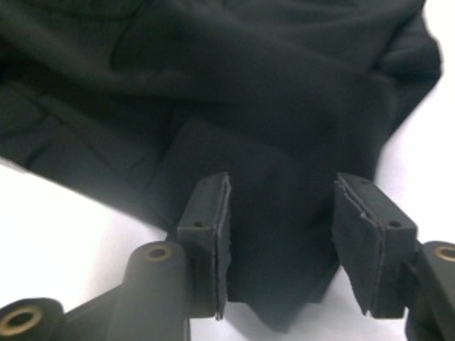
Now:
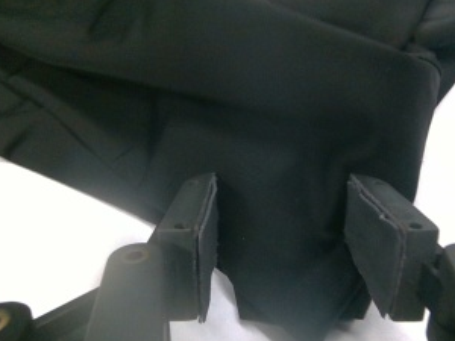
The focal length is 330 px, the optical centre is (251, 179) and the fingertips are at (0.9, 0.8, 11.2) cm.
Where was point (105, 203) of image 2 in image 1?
[110, 208]
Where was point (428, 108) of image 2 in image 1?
[387, 123]
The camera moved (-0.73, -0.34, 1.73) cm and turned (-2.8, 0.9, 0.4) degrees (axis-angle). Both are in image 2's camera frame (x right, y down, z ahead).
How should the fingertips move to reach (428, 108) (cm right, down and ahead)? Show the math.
Match in image 1: (387, 123)
Lens distortion: small
Corrected for the turn = (387, 123) rotated by (2.8, -0.9, -0.4) degrees = (382, 106)
Parallax in x = 382 − 428 = -46 px
Pixels from centre = 382 − 251 = 131 px
Depth = (focal length × move right − pixels from centre × move ahead) / parallax = (330 × (-0.73) − 131 × 1.73) / (-46) = (-240.9 − 226.63) / (-46) = -467.53 / (-46) = 10.2 cm
Right of the camera = (x − centre x) × depth / focal length = (428 − 251) × 10.2 / 330 = 5.5 cm
Down from the camera = (y − centre y) × depth / focal length = (108 − 179) × 10.2 / 330 = -2.2 cm
From the fingertips = (right, down, depth) − fingertips = (5.5, -2.2, 10.2) − (0.9, 0.8, 11.2) = (4.6, -3.0, -1.0) cm
Is that point where the fingertips would close? no
